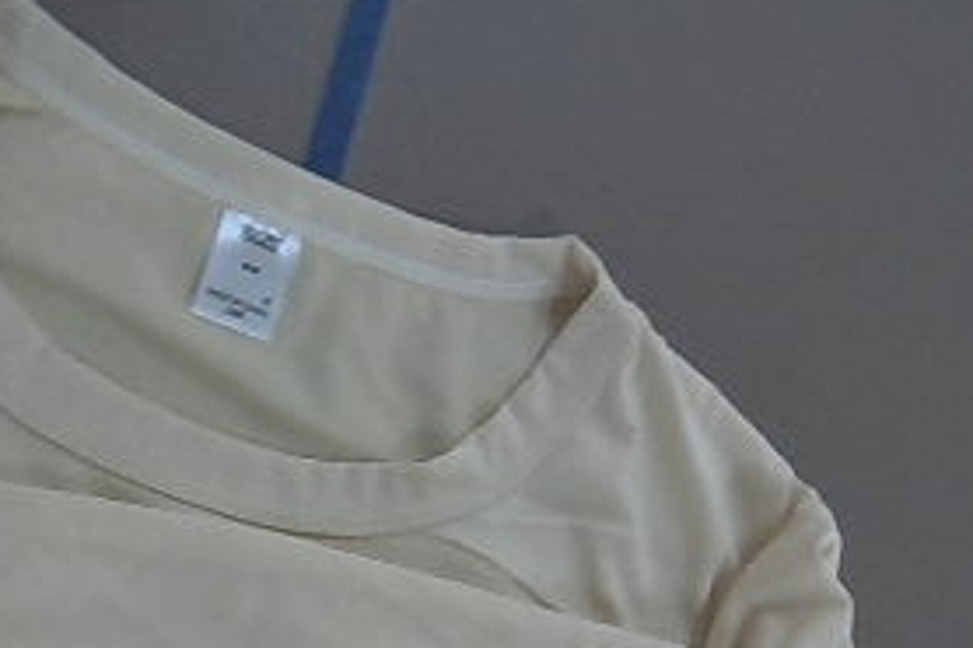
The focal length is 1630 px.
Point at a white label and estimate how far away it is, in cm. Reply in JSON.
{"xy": [239, 271], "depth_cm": 37.2}
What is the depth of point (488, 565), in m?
0.411
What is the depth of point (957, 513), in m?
0.521
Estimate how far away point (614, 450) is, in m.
0.430
